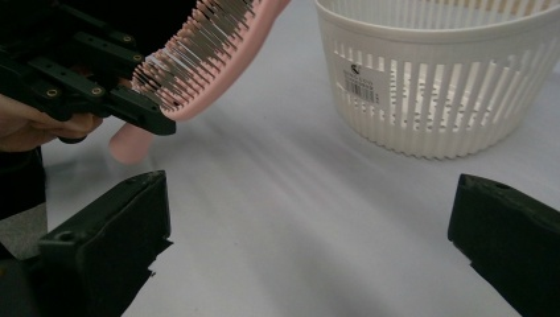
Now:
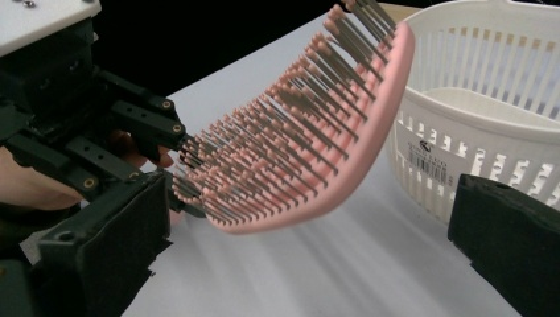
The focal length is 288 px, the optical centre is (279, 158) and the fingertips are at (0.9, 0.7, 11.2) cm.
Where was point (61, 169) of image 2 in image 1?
[24, 79]
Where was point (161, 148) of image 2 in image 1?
[122, 79]
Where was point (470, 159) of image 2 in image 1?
[388, 72]
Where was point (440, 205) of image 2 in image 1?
[372, 126]
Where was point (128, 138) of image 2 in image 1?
[87, 73]
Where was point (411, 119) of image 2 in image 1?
[342, 46]
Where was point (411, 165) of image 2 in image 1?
[349, 94]
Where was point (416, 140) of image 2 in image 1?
[348, 65]
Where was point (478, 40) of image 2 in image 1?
out of view
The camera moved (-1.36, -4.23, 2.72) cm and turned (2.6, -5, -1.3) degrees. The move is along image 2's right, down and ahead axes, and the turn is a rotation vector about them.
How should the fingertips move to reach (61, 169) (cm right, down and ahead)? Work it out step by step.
Same point in image 1: (24, 79)
Lens distortion: small
Corrected for the turn = (24, 79) rotated by (-2.6, 5, 1.3) degrees = (70, 93)
Parallax in y = 93 − 169 = -76 px
Pixels from centre = 93 − 158 = -65 px
Depth = (focal length × move down − pixels from centre × move ahead) / parallax = (288 × (-4.23) − (-65) × 2.72) / (-76) = (-1218.24 − (-176.8)) / (-76) = -1041.44 / (-76) = 13.7 cm
Right of the camera ≈ -10.5 cm
Down from the camera ≈ 0.6 cm
Offset = (right, down, depth) − fingertips = (-10.5, 0.6, 13.7) − (0.9, 0.7, 11.2) = (-11.4, -0.1, 2.5) cm
If I closed now, would that point be between the fingertips? no
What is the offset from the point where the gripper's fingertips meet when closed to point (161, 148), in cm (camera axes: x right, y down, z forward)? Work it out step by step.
Same point in image 1: (122, 79)
Lens distortion: small
Corrected for the turn = (122, 79) rotated by (-2.6, 5, 1.3) degrees = (156, 93)
Parallax in y = 93 − 148 = -55 px
Pixels from centre = 93 − 158 = -65 px
Depth = (focal length × move down − pixels from centre × move ahead) / parallax = (288 × (-4.23) − (-65) × 2.72) / (-55) = (-1218.24 − (-176.8)) / (-55) = -1041.44 / (-55) = 18.9 cm
Right of the camera = (x − centre x) × depth / focal length = (161 − 279) × 18.9 / 288 = -7.7 cm
Down from the camera = (y − centre y) × depth / focal length = (148 − 158) × 18.9 / 288 = -0.7 cm
Offset = (right, down, depth) − fingertips = (-7.7, -0.7, 18.9) − (0.9, 0.7, 11.2) = (-8.6, -1.4, 7.7) cm
If I closed now, would that point be between the fingertips? no
